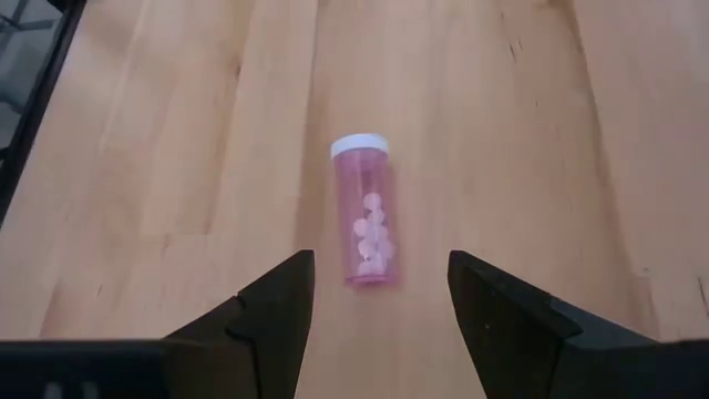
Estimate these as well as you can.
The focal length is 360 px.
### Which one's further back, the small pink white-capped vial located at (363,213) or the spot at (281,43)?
That's the spot at (281,43).

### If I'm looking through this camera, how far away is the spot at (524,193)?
Somewhere near 15.5 centimeters.

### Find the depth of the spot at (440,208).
It's roughly 16.1 centimeters from the lens.

